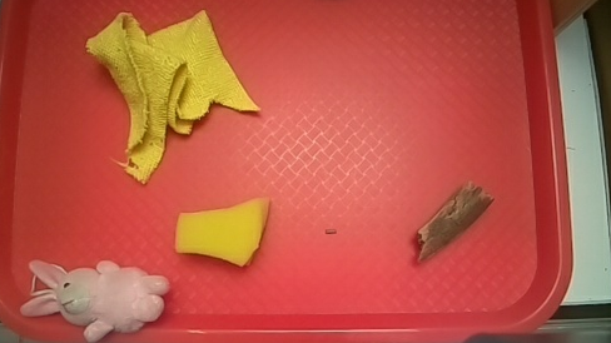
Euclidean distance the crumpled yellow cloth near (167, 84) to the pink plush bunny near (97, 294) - 14 centimeters
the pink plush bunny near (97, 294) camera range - 26 centimeters
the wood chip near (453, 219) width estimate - 2 centimeters
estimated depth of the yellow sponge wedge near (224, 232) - 27 centimeters
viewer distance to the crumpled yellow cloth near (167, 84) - 27 centimeters
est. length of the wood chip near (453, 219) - 6 centimeters
